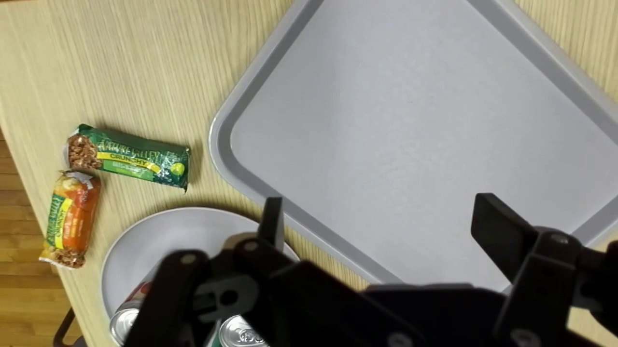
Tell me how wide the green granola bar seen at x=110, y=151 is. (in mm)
43 mm.
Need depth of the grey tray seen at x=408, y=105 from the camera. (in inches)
14.2 in.
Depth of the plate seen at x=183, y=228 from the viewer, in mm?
416 mm.
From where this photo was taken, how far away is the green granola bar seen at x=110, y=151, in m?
0.365 m.
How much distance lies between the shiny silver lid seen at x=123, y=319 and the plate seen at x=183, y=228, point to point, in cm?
11.5 cm.
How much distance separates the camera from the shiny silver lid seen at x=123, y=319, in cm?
33.2 cm.
